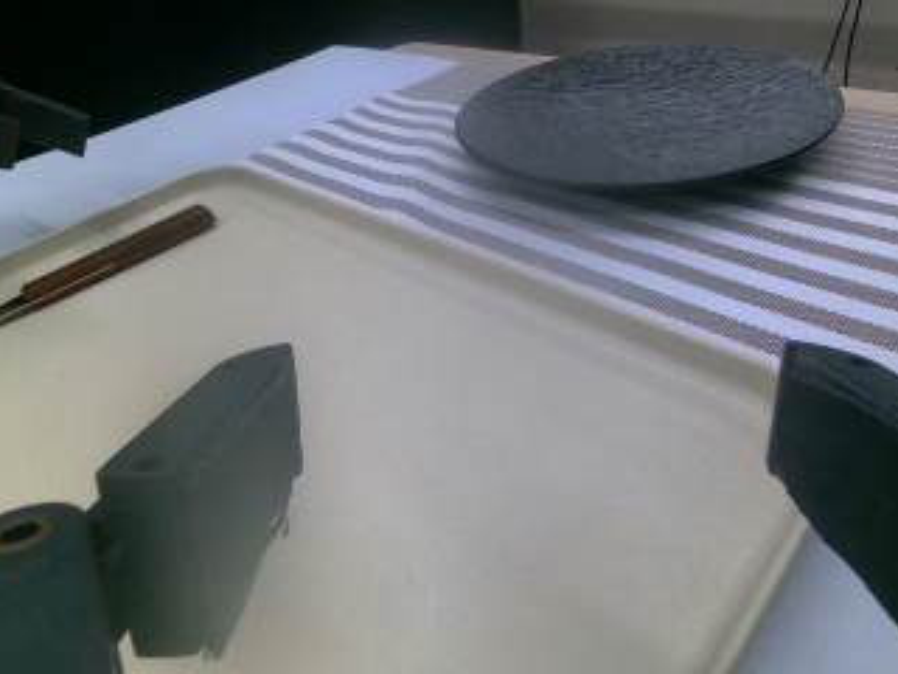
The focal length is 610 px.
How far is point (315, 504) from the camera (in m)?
0.181
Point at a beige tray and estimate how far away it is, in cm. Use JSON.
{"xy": [548, 526], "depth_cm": 16.4}
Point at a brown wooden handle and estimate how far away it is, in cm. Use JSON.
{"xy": [192, 220], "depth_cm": 32.9}
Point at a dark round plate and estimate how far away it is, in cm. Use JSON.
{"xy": [663, 116], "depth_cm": 35.9}
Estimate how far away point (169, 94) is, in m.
0.796
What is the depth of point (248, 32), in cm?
85.8
